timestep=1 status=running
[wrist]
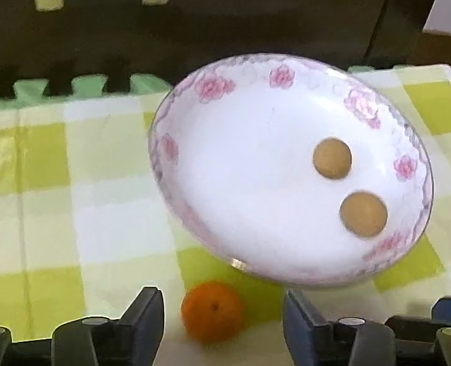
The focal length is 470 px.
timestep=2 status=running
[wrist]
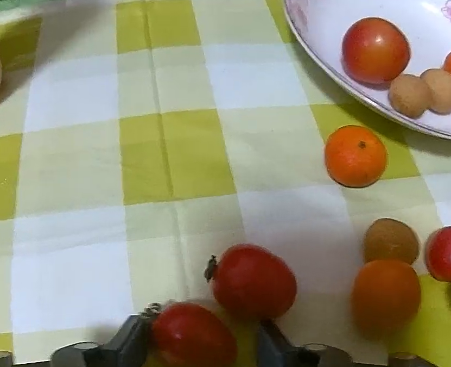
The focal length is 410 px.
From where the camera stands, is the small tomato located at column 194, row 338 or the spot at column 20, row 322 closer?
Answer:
The small tomato located at column 194, row 338
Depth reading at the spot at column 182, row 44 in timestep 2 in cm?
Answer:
Roughly 26.0 centimetres
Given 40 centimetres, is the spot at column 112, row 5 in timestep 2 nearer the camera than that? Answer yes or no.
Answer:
Yes
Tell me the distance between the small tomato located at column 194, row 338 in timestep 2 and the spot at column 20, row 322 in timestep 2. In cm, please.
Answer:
Roughly 8.4 centimetres
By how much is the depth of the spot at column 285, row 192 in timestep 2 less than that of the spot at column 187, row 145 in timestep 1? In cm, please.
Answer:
10.3 centimetres
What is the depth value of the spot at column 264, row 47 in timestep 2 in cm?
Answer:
Roughly 26.5 centimetres
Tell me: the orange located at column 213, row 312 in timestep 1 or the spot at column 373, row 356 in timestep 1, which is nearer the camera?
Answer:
The spot at column 373, row 356 in timestep 1
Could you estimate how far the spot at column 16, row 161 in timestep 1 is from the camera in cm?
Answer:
Roughly 30.0 centimetres
